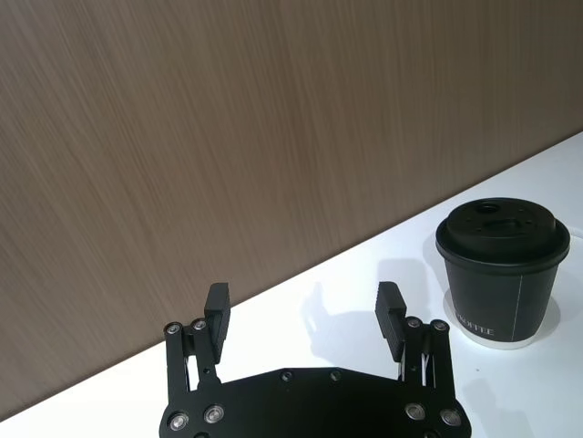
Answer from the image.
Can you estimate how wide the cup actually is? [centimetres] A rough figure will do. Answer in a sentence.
To fit around the cup, the fingers should spread 9 centimetres.
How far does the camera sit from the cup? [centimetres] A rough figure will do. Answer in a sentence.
The z-distance from the camera to the cup is 24 centimetres.
